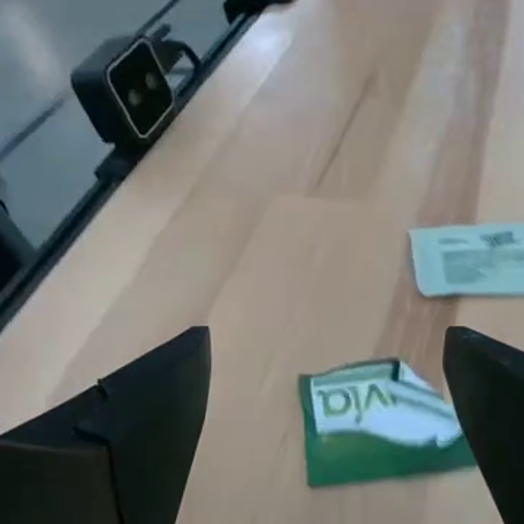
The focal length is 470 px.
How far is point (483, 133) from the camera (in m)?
0.233
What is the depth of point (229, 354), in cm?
17.8
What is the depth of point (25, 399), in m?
0.182
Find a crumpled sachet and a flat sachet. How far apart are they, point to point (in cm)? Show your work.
Crumpled sachet: pixel (384, 422), depth ~ 15.2 cm
Flat sachet: pixel (498, 255), depth ~ 18.5 cm
Gap in the image plane ~ 7.5 cm
Depth gap = 18.5 - 15.2 = 3.3 cm
Total distance = sqrt(gap in the image plane**2 + depth gap**2) = sqrt(7.5**2 + 3.3**2) = 8.2 cm
